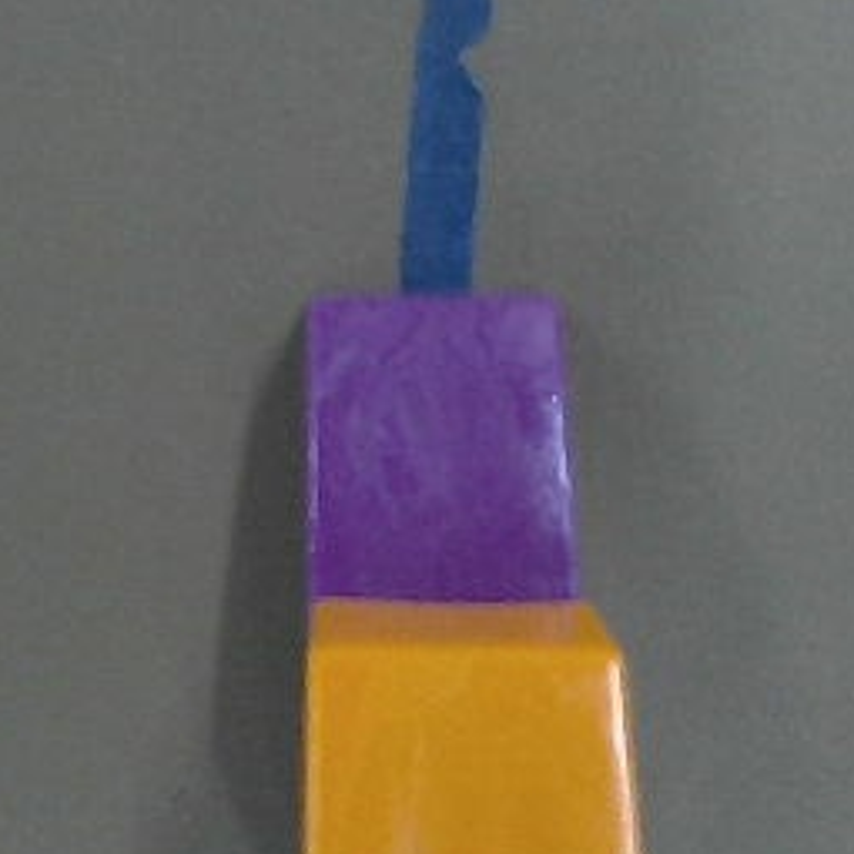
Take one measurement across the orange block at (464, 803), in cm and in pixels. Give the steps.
Actual span: about 3.1 cm
Edge pixels: (306, 803), (634, 803)
Span in the image = 634 - 306 = 328 px
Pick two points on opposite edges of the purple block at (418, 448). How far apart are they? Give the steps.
Actual span: about 3.1 cm
Edge pixels: (309, 448), (564, 448)
Span in the image = 564 - 309 = 255 px
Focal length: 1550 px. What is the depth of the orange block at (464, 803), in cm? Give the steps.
Depth = focal length * actual span / span in the image = 1550 * 3.1 / 328 = 14.6 cm
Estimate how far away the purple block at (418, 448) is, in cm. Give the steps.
Depth = focal length * actual span / span in the image = 1550 * 3.1 / 255 = 18.8 cm
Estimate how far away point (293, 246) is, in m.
0.21
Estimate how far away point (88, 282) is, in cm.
20.9
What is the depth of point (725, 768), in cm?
20.6
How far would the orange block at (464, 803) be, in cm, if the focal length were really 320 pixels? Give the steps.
Depth = focal length * actual span / span in the image = 320 * 3.1 / 328 = 3.0 cm
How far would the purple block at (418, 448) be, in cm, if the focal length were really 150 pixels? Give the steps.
Depth = focal length * actual span / span in the image = 150 * 3.1 / 255 = 1.8 cm
